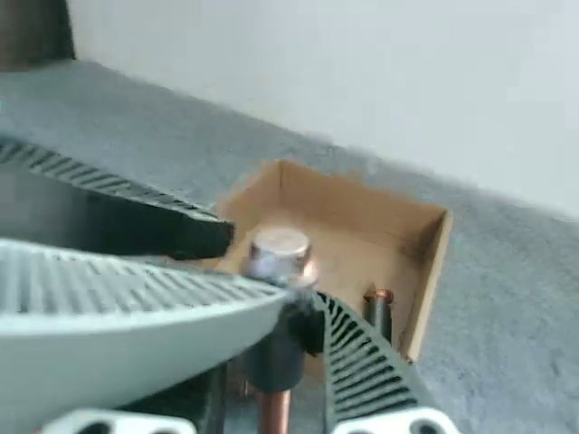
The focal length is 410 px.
From this vantage point, how far off is the spot at pixel column 559, row 287? Roughly is fine.
=> Approx. 0.33 metres.
From this vantage point, how far off is the black sleeve at column 272, row 355? Roughly is fine.
=> Approx. 0.11 metres.
From this vantage point, how far off is the spot at pixel column 504, row 372? Roughly is fine.
=> Approx. 0.26 metres.
